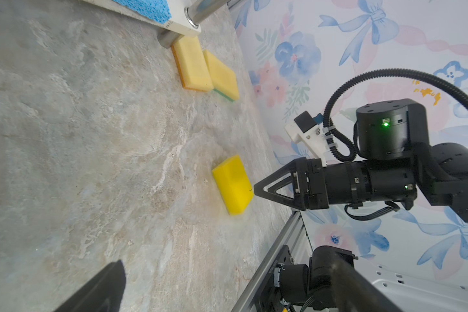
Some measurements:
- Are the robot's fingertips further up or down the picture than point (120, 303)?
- up
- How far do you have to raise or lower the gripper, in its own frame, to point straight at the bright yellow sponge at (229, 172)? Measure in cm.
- 11.8 cm down
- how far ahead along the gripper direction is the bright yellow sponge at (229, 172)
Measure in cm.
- about 26.2 cm
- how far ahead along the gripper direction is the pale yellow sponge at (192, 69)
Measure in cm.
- about 34.3 cm
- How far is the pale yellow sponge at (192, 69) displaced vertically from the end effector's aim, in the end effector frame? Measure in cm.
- 3.4 cm up
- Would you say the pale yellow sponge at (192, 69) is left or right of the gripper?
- left
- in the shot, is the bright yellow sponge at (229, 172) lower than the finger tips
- no
